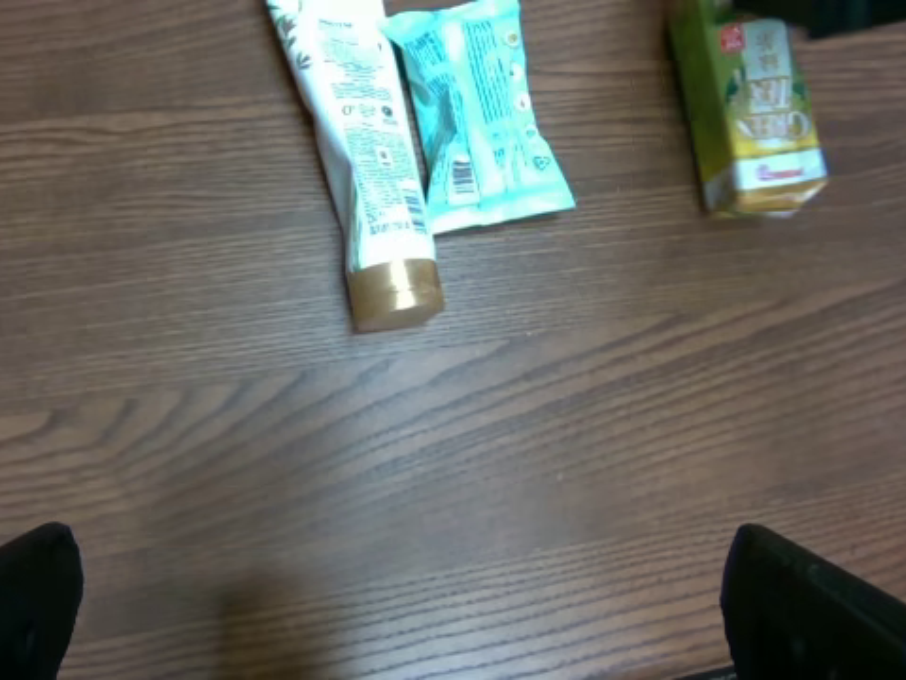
fingertip plane to the green packet at [491, 161] = 27.9 centimeters
fingertip-to-green packet at [491, 161] lateral offset = 5.6 centimeters right
left or right from the jaws to the tube at [336, 46] = left
